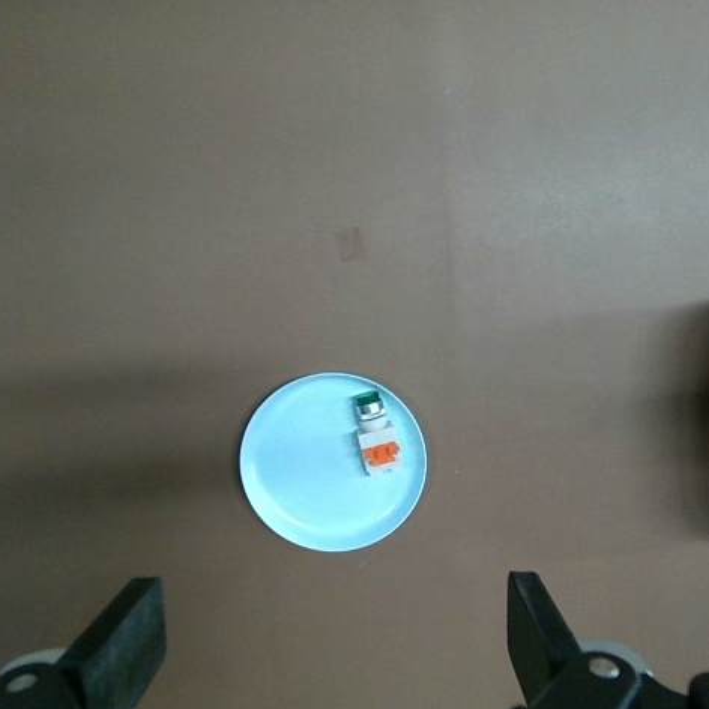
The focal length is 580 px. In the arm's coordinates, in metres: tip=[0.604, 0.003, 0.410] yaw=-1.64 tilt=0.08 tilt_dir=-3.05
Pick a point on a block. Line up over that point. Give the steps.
Block: pixel (377, 446)
Spot straight below the gripper: (359, 359)
Gap right in the picture ≈ 0.016 m
Gap up in the picture ≈ -0.080 m
Picture right, in the arm's axes = (cos(yaw), sin(yaw)) = (cos(-1.64), sin(-1.64)) = (-0.069, -0.998)
Picture up, in the arm's axes = (-sin(yaw), cos(yaw)) = (0.998, -0.069)
Move = gap right · picture right + gap up · picture up = 0.016 · (-0.069, -0.998) + (-0.080) · (0.998, -0.069) = (-0.081, -0.010) m
Target = tip + move = (0.604, 0.003) + (-0.081, -0.010) = (0.523, -0.007) m
Length of the move = √((-0.081)² + (-0.010)²) = 0.082 m
Lined up before moving (within 0.02 m)? 0.082 ≥ 0.02, so no
